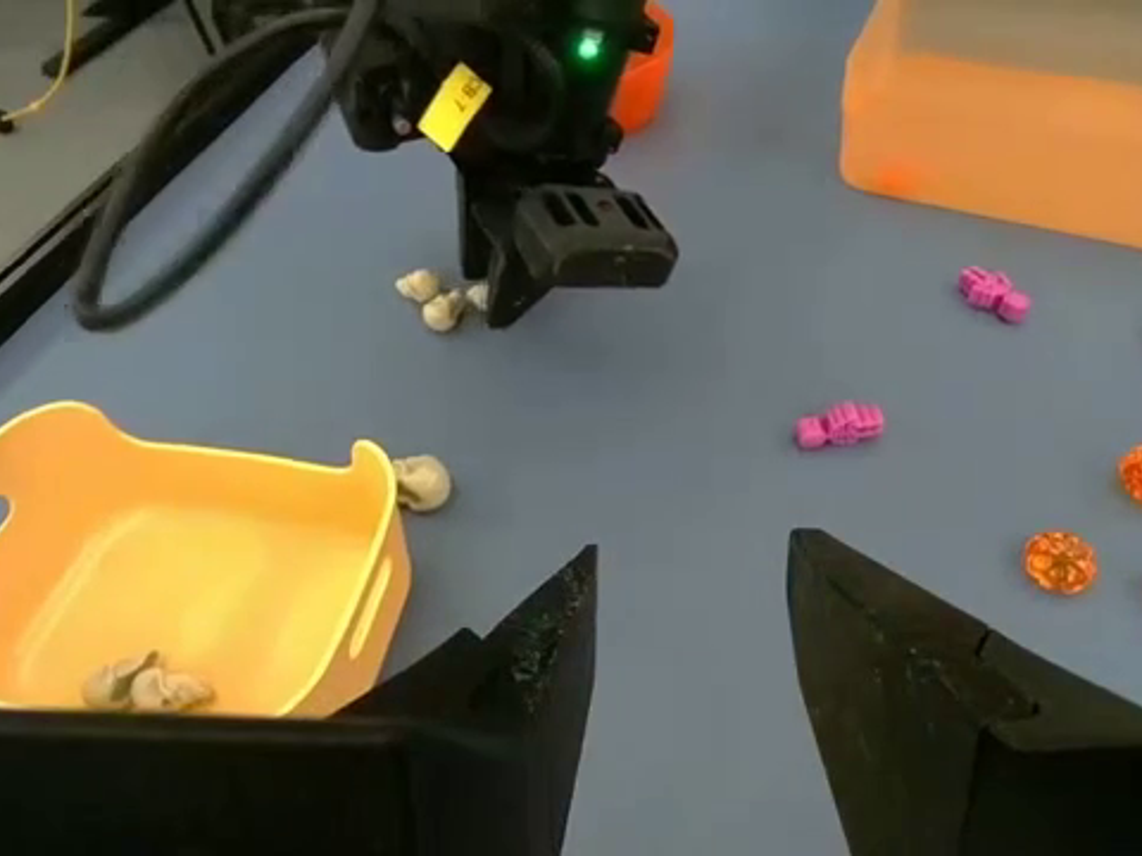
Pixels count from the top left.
Please work out how wide the translucent orange pumpkin bead @ (1059, 555) is. (Unit: centimetres) Tell me briefly. About 2.4 centimeters.
